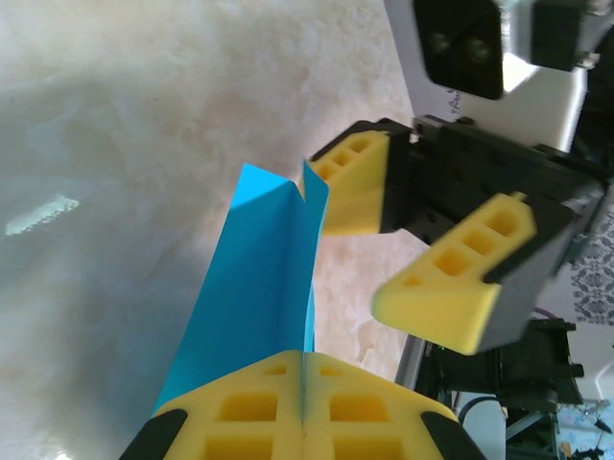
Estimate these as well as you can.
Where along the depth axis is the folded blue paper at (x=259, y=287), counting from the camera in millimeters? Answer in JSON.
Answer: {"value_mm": 129}
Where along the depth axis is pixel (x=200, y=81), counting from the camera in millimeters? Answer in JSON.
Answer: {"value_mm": 194}
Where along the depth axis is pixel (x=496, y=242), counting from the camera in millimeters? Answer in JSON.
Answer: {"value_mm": 114}
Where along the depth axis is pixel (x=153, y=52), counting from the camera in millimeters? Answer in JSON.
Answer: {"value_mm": 171}
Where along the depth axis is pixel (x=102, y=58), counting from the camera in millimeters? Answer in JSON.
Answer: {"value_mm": 149}
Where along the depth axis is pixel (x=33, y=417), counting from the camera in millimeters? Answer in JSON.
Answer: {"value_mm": 116}
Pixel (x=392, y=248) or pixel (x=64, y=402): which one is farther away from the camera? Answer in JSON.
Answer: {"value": "pixel (x=392, y=248)"}
